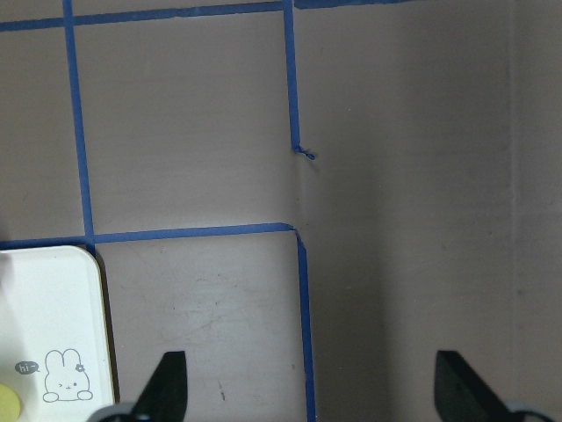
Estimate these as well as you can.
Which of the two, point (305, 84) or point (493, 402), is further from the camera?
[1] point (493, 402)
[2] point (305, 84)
[2]
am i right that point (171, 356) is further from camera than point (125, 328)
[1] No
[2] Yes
[1]
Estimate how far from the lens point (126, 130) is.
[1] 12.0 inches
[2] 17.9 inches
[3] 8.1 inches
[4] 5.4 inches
[2]
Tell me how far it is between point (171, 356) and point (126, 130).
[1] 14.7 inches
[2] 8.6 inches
[1]
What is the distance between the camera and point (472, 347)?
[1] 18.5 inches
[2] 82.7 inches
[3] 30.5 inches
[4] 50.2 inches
[1]
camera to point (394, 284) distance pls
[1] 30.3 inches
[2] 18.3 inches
[2]
